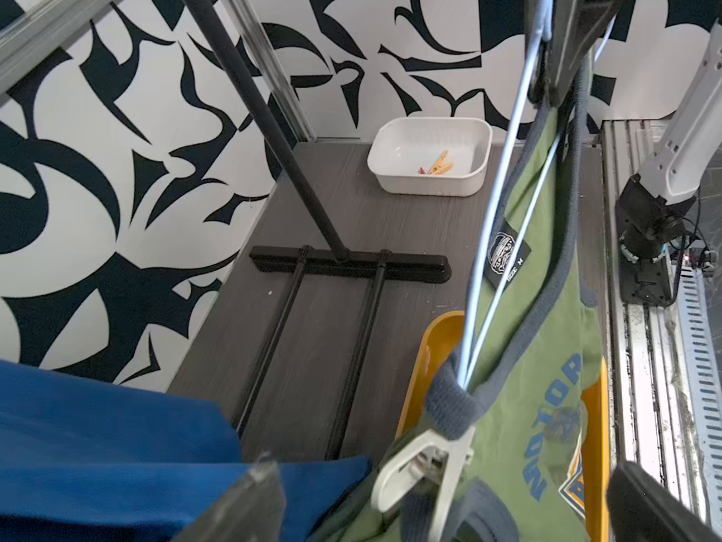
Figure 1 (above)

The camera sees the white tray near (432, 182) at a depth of 71.8 centimeters.
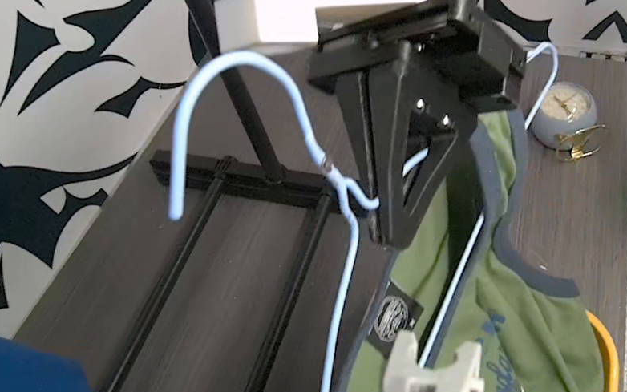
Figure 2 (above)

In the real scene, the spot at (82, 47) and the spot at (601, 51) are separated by 79.3 centimeters, point to point.
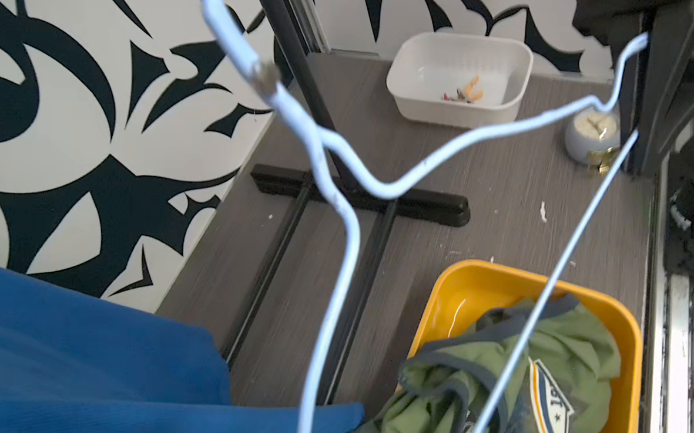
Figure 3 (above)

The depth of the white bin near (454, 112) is 66.8 centimeters.
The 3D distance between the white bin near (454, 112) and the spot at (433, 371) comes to 42.8 centimeters.
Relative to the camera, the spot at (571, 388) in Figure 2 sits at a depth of 44.9 centimeters.
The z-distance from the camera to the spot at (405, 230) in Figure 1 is 73.1 centimeters.
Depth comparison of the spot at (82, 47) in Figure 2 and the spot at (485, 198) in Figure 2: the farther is the spot at (82, 47) in Figure 2.
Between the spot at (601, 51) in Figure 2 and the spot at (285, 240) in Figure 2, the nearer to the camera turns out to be the spot at (285, 240) in Figure 2.
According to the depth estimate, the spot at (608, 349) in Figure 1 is 49.3 centimeters from the camera.
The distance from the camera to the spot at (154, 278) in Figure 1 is 70.4 centimeters.
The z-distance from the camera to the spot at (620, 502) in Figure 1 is 7.2 centimeters.
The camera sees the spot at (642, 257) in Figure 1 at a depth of 52.3 centimeters.
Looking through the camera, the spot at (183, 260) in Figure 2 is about 72.9 centimeters away.
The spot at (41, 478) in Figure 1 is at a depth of 19.3 centimeters.
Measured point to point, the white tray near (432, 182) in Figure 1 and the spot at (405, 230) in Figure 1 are 10.1 centimeters apart.
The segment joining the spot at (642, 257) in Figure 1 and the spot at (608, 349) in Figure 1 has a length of 15.9 centimeters.
